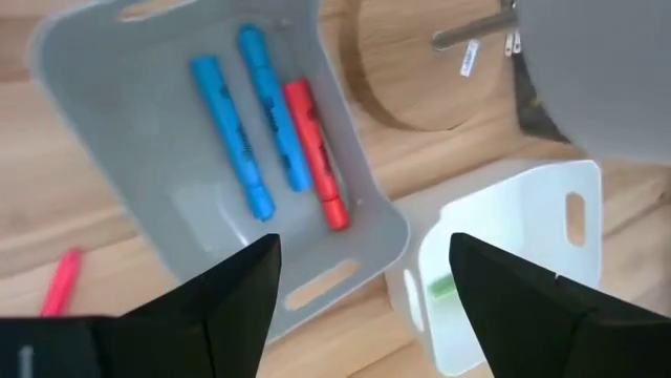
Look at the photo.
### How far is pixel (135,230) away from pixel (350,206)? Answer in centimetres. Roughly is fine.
Looks like 16 centimetres.

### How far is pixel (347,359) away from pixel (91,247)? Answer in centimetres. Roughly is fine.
Looks like 24 centimetres.

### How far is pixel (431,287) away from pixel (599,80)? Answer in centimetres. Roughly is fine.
Looks like 27 centimetres.

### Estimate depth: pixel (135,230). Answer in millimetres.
It's about 239 millimetres away.

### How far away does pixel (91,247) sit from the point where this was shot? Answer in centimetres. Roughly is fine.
Somewhere near 23 centimetres.

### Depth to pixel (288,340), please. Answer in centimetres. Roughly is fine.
31 centimetres or so.

